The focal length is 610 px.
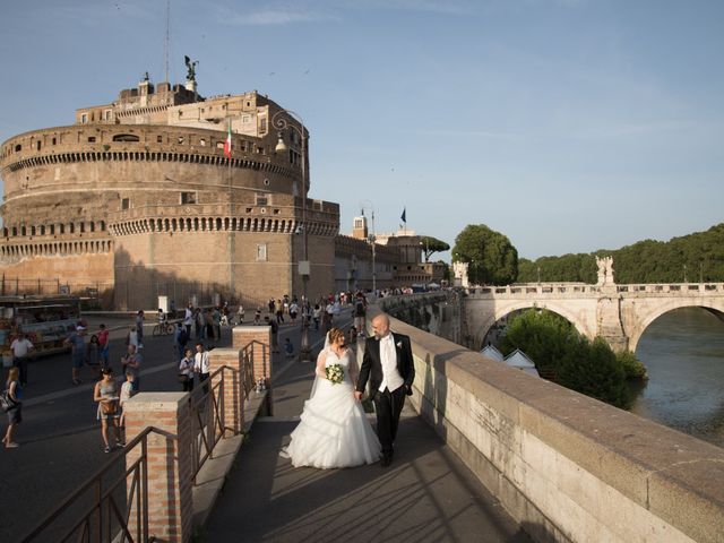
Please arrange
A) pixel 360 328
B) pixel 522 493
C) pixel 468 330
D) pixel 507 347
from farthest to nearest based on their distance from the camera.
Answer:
pixel 468 330, pixel 507 347, pixel 360 328, pixel 522 493

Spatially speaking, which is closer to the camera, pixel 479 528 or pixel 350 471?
pixel 479 528

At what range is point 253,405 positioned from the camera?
26.8ft

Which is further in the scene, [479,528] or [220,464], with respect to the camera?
[220,464]

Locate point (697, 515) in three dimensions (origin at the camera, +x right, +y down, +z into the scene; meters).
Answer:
(1.24, 0.90, 2.23)

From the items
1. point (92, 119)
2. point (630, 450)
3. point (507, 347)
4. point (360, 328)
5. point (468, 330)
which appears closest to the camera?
point (630, 450)

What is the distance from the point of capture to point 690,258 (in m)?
76.9

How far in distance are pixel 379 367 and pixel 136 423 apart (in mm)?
2498

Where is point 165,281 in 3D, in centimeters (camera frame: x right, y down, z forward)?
(-1187, 58, 3659)

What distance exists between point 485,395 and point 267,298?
107 ft

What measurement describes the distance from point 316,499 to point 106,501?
6.06ft

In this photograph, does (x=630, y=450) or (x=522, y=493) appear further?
(x=522, y=493)

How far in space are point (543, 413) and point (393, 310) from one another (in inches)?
932

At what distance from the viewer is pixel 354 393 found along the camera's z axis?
5.81m

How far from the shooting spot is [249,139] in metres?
49.2

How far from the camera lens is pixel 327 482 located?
17.1 ft

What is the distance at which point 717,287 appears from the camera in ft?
152

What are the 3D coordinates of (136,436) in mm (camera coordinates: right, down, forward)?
(-1451, 1058, 3891)

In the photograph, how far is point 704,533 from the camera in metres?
2.19

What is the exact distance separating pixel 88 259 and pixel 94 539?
4535cm

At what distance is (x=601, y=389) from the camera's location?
31.7m

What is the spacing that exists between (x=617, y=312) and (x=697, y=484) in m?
49.4

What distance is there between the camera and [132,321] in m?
29.8
